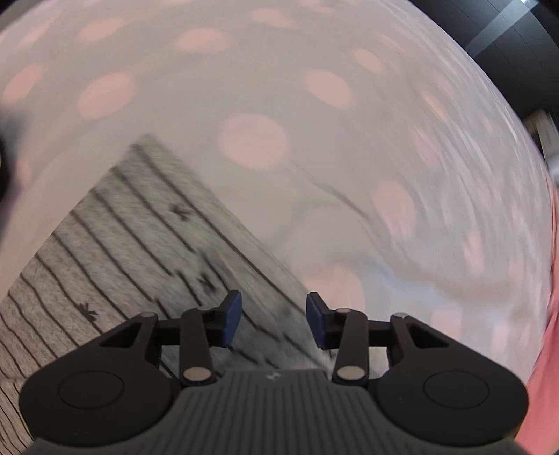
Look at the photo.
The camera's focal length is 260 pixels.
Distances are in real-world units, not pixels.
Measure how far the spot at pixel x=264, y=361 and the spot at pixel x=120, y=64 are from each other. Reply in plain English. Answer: My estimate is 0.390 m.
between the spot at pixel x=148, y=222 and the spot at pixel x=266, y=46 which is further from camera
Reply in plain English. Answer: The farther one is the spot at pixel x=266, y=46.
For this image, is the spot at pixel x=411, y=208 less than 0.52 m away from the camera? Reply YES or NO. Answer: YES.
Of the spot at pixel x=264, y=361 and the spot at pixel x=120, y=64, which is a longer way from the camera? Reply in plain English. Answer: The spot at pixel x=120, y=64, it's more distant.
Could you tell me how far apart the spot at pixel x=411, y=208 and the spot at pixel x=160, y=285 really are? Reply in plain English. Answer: Somewhere around 0.302 m.
